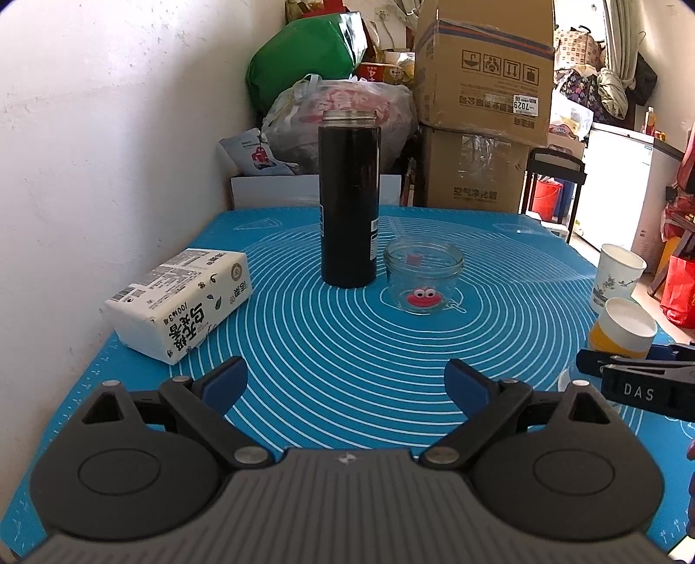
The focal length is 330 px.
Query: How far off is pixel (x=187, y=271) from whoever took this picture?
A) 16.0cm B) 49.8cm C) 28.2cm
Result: C
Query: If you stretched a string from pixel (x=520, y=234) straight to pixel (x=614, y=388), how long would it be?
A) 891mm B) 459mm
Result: B
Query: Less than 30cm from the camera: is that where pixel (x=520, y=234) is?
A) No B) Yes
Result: A
